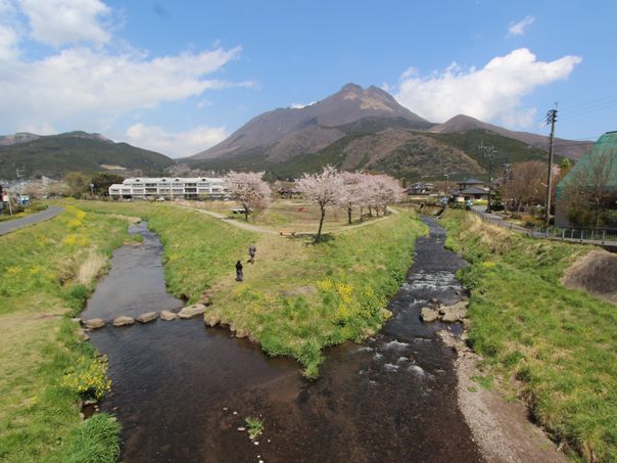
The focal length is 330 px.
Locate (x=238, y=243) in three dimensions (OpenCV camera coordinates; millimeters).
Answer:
(-8003, 1446, 38032)

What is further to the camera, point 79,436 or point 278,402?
point 278,402

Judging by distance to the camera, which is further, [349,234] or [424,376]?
[349,234]

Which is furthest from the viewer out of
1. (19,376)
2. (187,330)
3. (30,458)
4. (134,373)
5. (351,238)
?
(351,238)

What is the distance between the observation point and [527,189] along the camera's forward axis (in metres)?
60.3

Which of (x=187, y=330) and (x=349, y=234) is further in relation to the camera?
(x=349, y=234)

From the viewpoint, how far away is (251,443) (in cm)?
1232

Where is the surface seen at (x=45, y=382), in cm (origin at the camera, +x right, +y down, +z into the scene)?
(-1102, 637, 1420)

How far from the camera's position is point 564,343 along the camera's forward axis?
1662 cm

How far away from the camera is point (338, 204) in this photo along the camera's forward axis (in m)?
44.9

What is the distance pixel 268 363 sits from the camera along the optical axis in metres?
17.7

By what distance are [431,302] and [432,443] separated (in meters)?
14.8

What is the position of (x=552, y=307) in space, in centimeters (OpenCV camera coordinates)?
(1605, 499, 2069)

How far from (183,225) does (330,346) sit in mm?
47158

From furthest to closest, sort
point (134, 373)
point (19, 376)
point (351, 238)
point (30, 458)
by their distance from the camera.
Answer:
point (351, 238) > point (134, 373) > point (19, 376) > point (30, 458)

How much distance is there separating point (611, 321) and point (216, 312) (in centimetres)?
2419

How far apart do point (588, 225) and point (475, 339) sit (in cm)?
2634

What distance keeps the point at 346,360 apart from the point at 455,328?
864 centimetres

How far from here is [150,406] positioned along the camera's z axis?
1434 centimetres

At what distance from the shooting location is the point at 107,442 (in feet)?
39.3

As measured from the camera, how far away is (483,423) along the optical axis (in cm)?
1312

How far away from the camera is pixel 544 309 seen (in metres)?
20.5

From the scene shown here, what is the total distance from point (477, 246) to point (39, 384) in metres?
42.8
